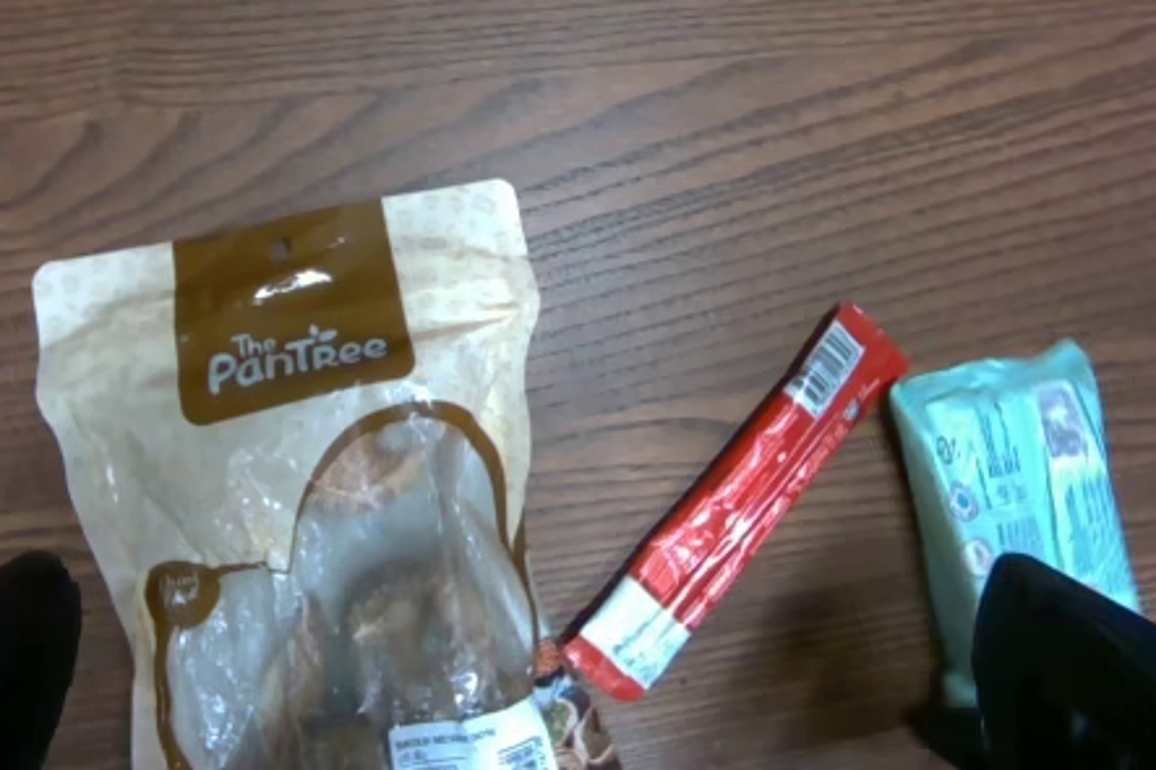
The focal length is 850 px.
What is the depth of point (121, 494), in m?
0.26
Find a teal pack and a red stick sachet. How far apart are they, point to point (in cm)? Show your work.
Teal pack: pixel (1000, 416), depth ~ 29.8 cm
Red stick sachet: pixel (695, 557), depth ~ 28.6 cm
Difference in the image plane ~ 12.0 cm
Depth difference = 29.8 - 28.6 = 1.2 cm
Total distance = sqrt(difference in the image plane**2 + depth difference**2) = sqrt(12.0**2 + 1.2**2) = 12.1 cm
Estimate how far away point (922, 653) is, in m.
0.31
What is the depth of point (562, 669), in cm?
27.0
